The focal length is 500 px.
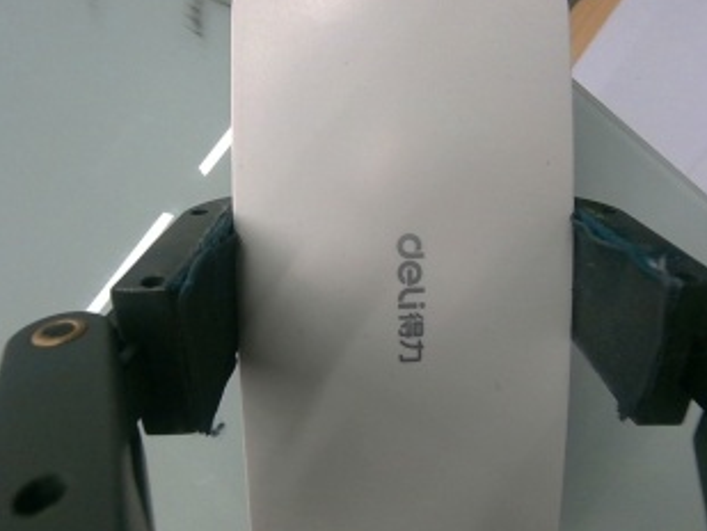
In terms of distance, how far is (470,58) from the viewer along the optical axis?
3.55 inches

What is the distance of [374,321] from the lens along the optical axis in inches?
3.71

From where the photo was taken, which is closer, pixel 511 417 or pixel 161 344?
pixel 161 344

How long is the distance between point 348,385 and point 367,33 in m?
0.066

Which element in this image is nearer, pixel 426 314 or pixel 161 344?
pixel 161 344

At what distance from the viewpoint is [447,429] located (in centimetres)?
9.7

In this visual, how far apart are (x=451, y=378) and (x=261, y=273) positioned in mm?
42

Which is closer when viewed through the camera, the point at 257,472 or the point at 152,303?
the point at 152,303

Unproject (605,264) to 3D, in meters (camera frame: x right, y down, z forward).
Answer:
(0.042, 0.000, 0.081)

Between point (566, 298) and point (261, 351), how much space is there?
0.193 ft

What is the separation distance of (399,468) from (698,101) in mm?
290

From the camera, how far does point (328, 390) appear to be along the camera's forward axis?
9.6 cm

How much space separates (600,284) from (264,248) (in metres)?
0.060

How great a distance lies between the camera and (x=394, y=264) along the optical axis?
9.3 cm

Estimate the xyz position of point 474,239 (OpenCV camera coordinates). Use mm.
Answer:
(23, -5, 93)

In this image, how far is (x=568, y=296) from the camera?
3.66 inches

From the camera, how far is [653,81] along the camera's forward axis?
12.21 inches

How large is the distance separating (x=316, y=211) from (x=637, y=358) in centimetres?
5.9

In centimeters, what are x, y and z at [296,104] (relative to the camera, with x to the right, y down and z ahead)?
(-1.1, -3.0, 9.2)

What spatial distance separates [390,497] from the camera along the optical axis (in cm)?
9.9

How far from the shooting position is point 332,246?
9.4 cm
